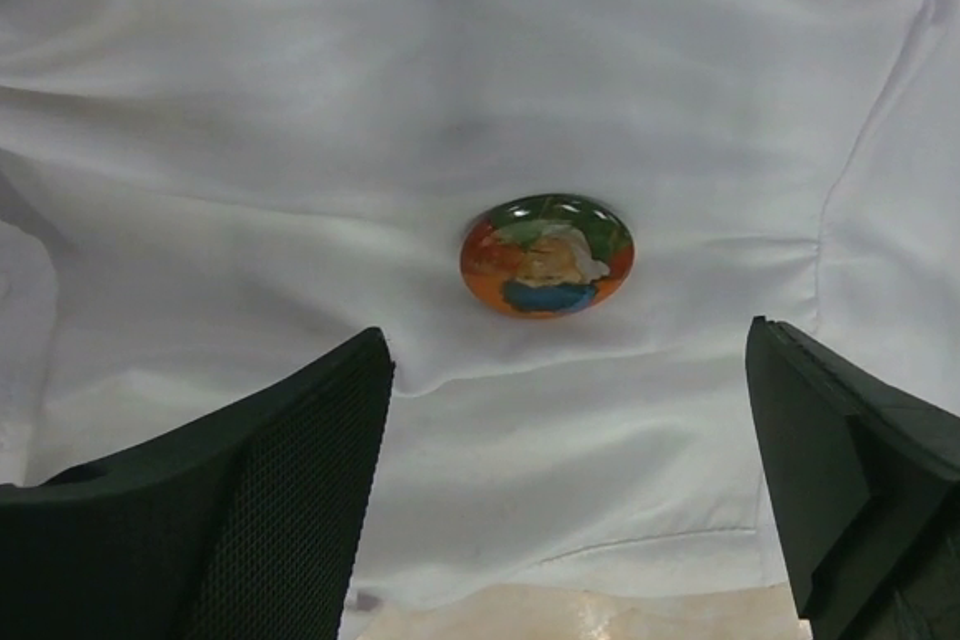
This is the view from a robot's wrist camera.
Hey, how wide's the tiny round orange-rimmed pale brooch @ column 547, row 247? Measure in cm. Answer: Roughly 4.4 cm.
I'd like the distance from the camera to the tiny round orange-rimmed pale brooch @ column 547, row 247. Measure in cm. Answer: Roughly 18.1 cm.
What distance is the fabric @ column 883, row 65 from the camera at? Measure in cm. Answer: Roughly 19.5 cm.
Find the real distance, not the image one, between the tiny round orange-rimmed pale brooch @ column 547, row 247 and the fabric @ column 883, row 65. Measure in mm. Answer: Roughly 105 mm.
